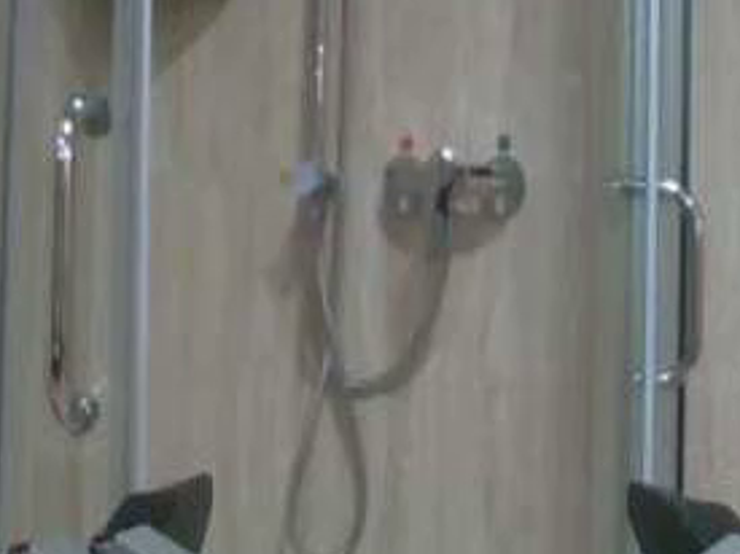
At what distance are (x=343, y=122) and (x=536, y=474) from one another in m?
0.470

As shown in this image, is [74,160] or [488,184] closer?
[74,160]

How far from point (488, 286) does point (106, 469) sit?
773 mm

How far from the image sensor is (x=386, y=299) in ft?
4.191

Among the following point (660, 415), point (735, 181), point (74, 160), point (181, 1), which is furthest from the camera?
point (181, 1)

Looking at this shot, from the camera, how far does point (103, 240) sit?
0.553 m

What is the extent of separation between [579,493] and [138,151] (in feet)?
2.804

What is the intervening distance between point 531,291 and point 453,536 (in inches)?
11.10

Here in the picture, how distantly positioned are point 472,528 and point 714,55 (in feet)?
1.983

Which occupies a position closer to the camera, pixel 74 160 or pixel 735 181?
pixel 74 160

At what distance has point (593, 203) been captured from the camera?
1206mm

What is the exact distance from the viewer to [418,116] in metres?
1.276

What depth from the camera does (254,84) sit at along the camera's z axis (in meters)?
1.311

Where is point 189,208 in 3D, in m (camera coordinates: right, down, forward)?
(-0.270, -0.081, 1.324)

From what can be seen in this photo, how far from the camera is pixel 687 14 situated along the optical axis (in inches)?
33.86

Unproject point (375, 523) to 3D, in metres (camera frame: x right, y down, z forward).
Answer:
(0.009, 0.261, 1.275)

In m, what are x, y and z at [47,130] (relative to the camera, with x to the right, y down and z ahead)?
(-0.201, -0.070, 0.548)

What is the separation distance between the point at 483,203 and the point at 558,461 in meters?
0.291

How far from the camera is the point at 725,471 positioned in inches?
47.44

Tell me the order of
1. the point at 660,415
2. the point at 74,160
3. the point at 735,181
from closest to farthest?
the point at 74,160 → the point at 660,415 → the point at 735,181

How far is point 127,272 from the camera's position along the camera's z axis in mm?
562

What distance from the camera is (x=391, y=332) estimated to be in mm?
1276
